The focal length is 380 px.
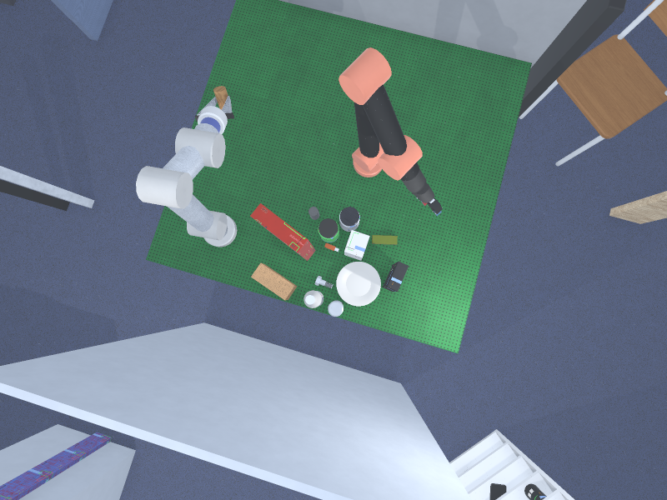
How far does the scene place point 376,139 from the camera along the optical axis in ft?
4.01

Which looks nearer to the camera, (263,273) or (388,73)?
(388,73)

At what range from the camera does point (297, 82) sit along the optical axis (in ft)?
4.99

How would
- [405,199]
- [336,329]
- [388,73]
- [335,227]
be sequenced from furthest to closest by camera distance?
[336,329], [405,199], [335,227], [388,73]

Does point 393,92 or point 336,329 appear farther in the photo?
point 336,329

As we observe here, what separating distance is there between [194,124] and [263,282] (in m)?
0.71

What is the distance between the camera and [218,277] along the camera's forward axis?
144.0 centimetres

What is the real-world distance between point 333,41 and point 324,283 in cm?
99.0

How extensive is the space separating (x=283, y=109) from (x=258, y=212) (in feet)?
1.87

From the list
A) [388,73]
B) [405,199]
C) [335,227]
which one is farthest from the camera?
[405,199]

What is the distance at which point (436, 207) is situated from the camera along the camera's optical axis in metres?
1.23

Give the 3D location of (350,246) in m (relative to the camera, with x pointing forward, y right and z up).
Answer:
(1.318, 0.060, 0.013)

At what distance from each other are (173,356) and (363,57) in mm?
1252

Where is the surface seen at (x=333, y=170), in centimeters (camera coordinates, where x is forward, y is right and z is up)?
(147.4, -0.2, 31.3)

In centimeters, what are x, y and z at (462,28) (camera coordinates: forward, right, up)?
(142.9, 49.0, 84.3)

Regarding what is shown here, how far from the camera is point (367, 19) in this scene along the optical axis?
152.6 cm

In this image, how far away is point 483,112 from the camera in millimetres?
1481

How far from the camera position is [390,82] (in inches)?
59.34

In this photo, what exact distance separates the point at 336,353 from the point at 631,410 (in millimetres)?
1757

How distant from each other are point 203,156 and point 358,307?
0.76m

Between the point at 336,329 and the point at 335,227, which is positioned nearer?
the point at 335,227

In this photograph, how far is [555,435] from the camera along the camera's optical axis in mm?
2195

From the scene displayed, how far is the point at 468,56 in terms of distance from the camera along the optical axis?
4.952 feet
